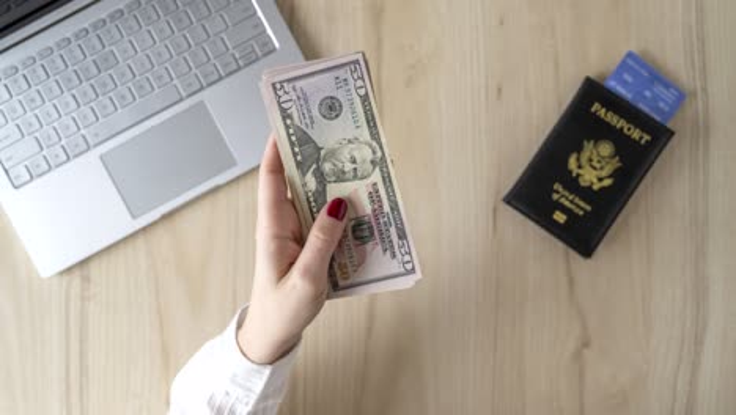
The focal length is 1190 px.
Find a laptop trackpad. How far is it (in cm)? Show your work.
Pixel: (169, 159)
Endpoints: (117, 186), (220, 132)
Apparent span = sqrt((220 - 117)**2 + (186 - 132)**2) = 116 px
Actual span ~ 9.4 cm
Depth = focal length * actual span / apparent span = 1190 * 9.4 / 116 = 96.4 cm
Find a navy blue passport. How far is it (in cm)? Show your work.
Pixel: (588, 167)
Endpoints: (546, 230), (632, 102)
Apparent span = sqrt((632 - 546)**2 + (230 - 102)**2) = 154 px
Actual span ~ 12.3 cm
Depth = focal length * actual span / apparent span = 1190 * 12.3 / 154 = 95.0 cm
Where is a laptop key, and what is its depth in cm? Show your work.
Pixel: (132, 115)
Endpoints: (88, 139), (178, 90)
Apparent span = sqrt((178 - 88)**2 + (139 - 90)**2) = 102 px
Actual span ~ 8.2 cm
Depth = focal length * actual span / apparent span = 1190 * 8.2 / 102 = 95.7 cm
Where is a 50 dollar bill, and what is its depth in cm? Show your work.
Pixel: (343, 170)
Endpoints: (305, 63), (387, 290)
Apparent span = sqrt((387 - 305)**2 + (290 - 63)**2) = 241 px
Actual span ~ 18.1 cm
Depth = focal length * actual span / apparent span = 1190 * 18.1 / 241 = 89.4 cm
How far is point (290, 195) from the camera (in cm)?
91.2
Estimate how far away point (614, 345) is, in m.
0.958
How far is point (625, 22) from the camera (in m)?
0.976
